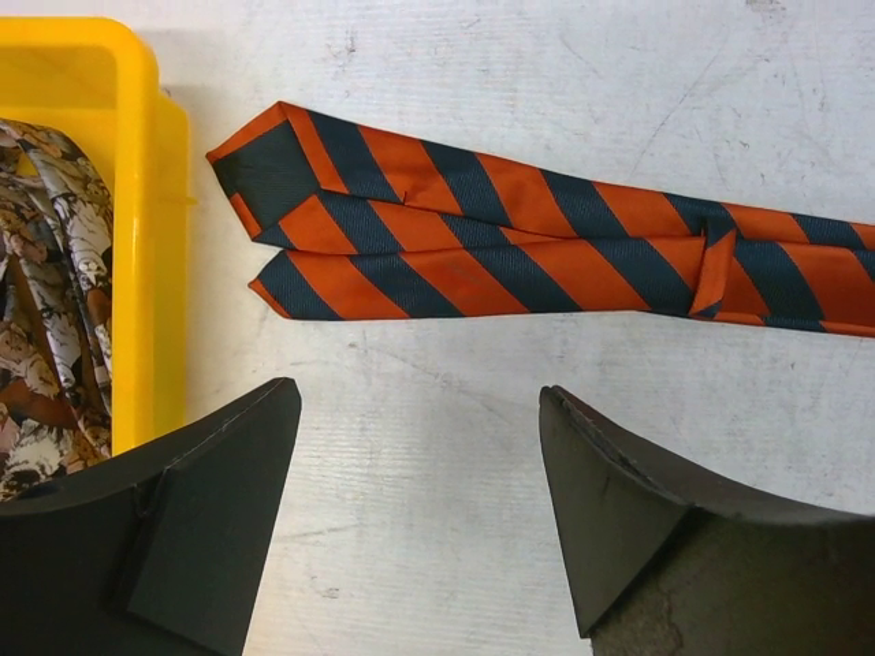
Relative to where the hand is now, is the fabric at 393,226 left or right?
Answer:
left
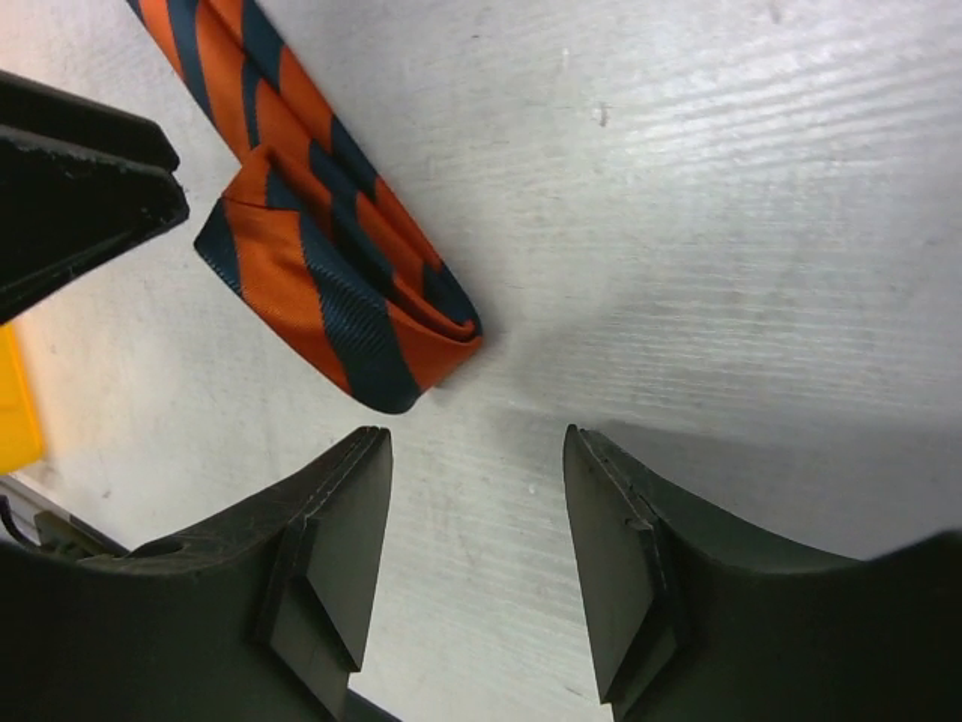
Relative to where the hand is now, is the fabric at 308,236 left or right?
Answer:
left
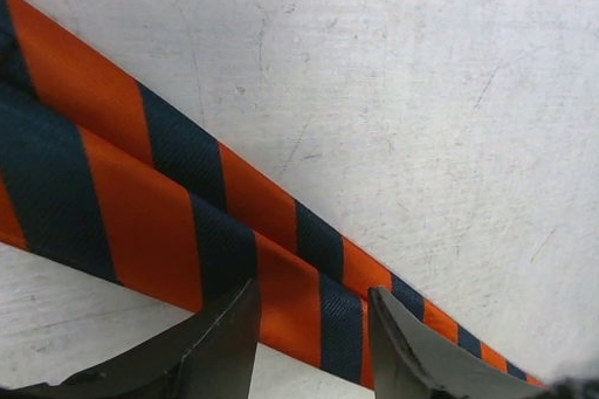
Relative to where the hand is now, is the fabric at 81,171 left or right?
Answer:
left
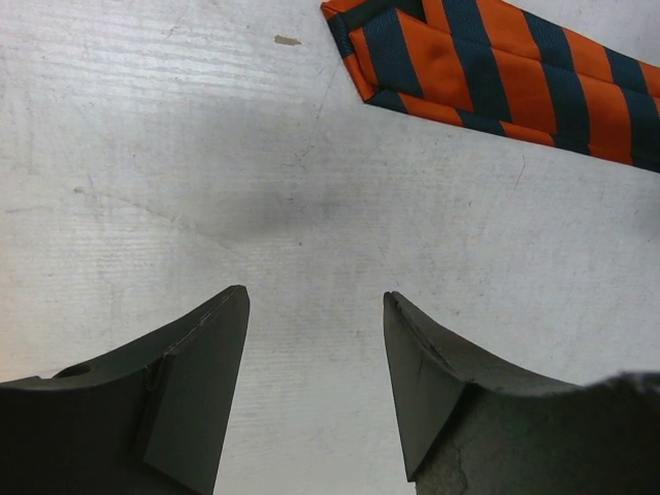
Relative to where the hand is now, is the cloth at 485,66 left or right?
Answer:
right
